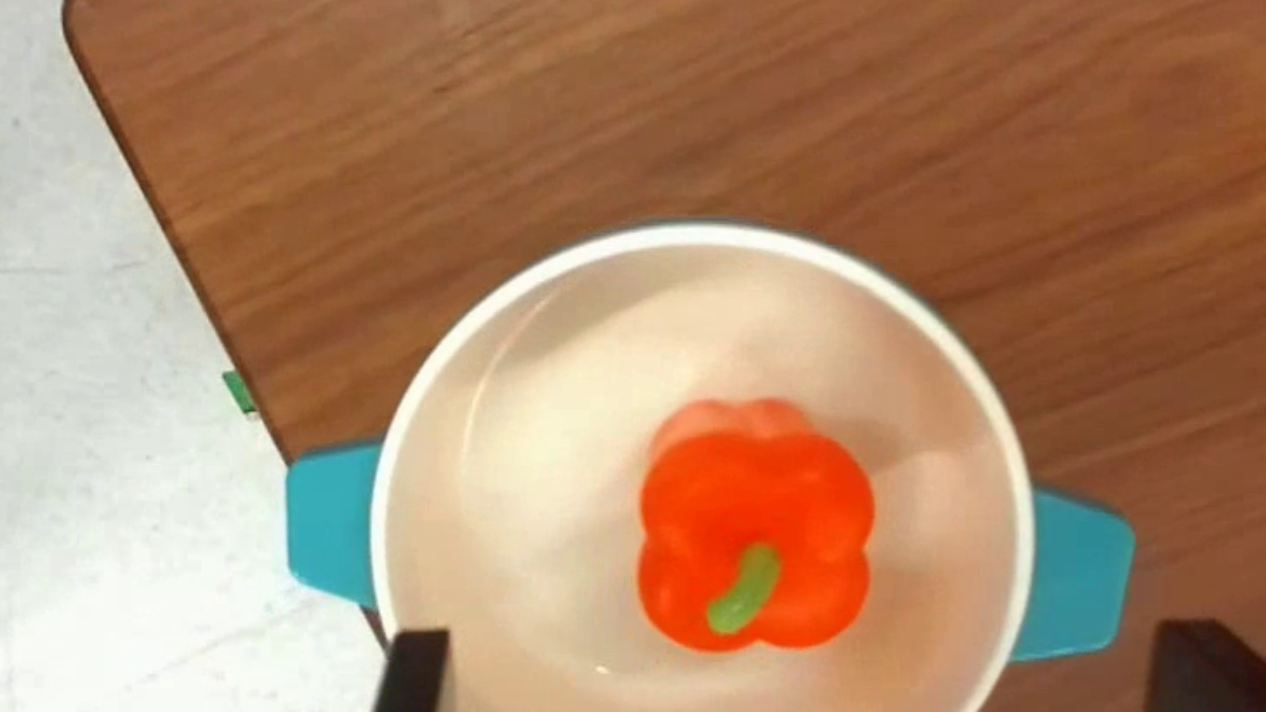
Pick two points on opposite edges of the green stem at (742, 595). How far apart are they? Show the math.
Real size ~ 2.2 cm
Endpoints: (719, 632), (772, 549)
Size in the image = sqrt((772 - 719)**2 + (632 - 549)**2) = 98 px
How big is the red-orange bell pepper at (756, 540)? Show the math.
Real size ~ 5.4 cm
Endpoints: (756, 402), (756, 641)
Size in the image = 641 - 402 = 239 px
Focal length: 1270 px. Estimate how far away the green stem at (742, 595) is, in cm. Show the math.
Depth = focal length * real size / size in the image = 1270 * 2.2 / 98 = 28.5 cm
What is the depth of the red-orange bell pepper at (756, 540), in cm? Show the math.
Depth = focal length * real size / size in the image = 1270 * 5.4 / 239 = 28.7 cm
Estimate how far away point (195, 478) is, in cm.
106.8
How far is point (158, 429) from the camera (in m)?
1.056
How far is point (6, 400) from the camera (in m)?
1.056
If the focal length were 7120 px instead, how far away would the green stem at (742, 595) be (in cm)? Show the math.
Depth = focal length * real size / size in the image = 7120 * 2.2 / 98 = 159.8 cm
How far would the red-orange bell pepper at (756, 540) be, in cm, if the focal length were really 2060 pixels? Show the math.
Depth = focal length * real size / size in the image = 2060 * 5.4 / 239 = 46.5 cm
